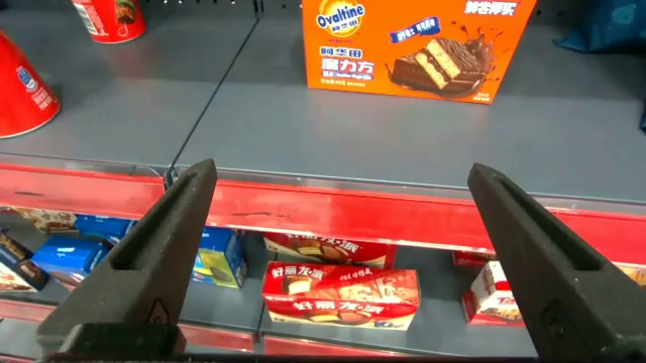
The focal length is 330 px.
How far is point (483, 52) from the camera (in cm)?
26.5
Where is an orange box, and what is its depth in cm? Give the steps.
Location: (403, 50)
Endpoints: (305, 52), (513, 52)
Size in the image = 513 − 305 = 208 px
Physical size ≈ 17.1 cm
Depth = focal length × physical size / size in the image = 330 × 17.1 / 208 = 27.1 cm
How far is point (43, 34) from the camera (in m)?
0.42
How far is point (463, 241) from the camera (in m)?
0.24
